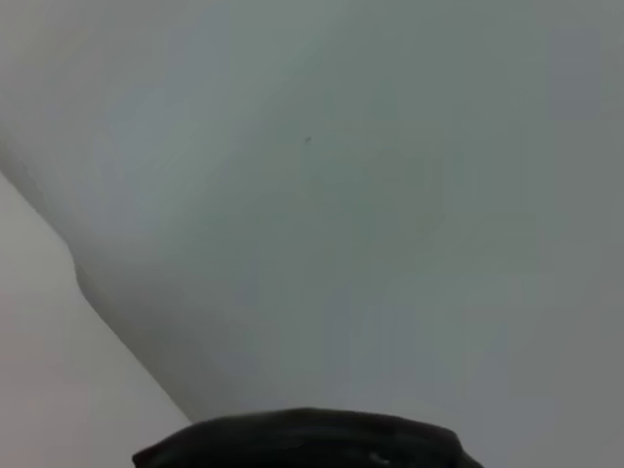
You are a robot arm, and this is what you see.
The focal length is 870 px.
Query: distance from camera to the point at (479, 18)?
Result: Roughly 18.0 in
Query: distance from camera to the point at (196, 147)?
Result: Roughly 21.1 in
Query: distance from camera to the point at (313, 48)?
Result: Roughly 19.8 in
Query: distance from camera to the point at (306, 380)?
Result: Roughly 19.6 in
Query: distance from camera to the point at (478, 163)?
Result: Roughly 17.9 in
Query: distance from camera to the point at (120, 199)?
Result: Roughly 22.1 in
